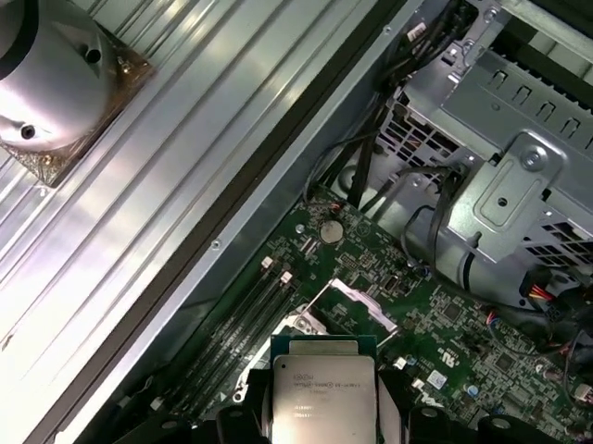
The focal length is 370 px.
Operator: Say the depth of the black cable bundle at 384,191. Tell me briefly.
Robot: Depth: 0.340 m.
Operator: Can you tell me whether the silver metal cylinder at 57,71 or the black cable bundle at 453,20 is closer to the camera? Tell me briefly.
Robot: The black cable bundle, it seems.
